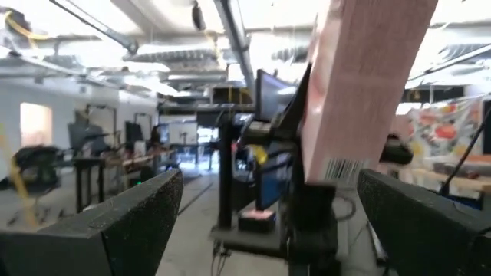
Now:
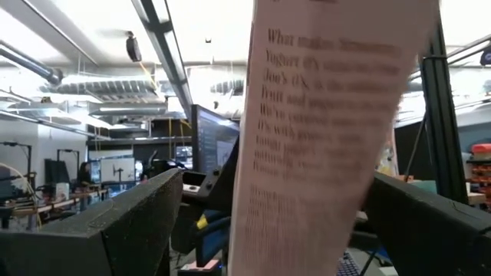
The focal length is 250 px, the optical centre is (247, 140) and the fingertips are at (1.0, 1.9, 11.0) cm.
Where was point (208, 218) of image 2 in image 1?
[269, 154]
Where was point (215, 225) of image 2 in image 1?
[275, 163]
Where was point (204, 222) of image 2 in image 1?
[265, 157]
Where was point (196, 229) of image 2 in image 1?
[256, 164]
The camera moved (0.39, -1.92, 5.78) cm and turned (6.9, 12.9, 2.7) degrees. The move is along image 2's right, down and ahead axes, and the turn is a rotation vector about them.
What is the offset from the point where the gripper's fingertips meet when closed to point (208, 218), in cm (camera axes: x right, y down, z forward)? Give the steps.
Match in image 1: (269, 154)
Lens distortion: small
With the camera's turn undone = (269, 154) rotated by (-6.9, -12.9, -2.7) degrees = (214, 185)
Disparity in y = 185 - 218 = -33 px
Pixels from centre = 185 - 140 = 45 px
Depth = (focal length * move down - pixels from centre * move ahead) / disparity = (250 * (-1.92) - 45 * 5.78) / (-33) = (-480 - 260.1) / (-33) = -740.1 / (-33) = 22.4 cm
Right of the camera = (x - centre x) * depth / focal length = (208 - 247) * 22.4 / 250 = -3.5 cm
Down from the camera = (y - centre y) * depth / focal length = (218 - 140) * 22.4 / 250 = 7.0 cm
Offset = (right, down, depth) - fingertips = (-3.5, 7.0, 22.4) - (1.0, 1.9, 11.0) = (-4.5, 5.1, 11.4) cm
Would the fingertips close on that exact spot? no
